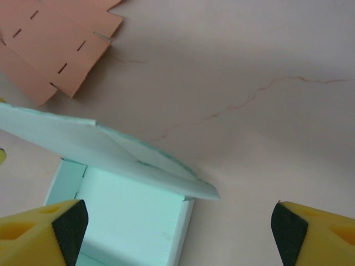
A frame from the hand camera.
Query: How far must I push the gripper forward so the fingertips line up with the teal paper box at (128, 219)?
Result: 4.2 inches forward.
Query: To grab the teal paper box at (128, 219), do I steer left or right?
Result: The answer is left.
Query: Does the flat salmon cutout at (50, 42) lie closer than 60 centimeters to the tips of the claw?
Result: Yes
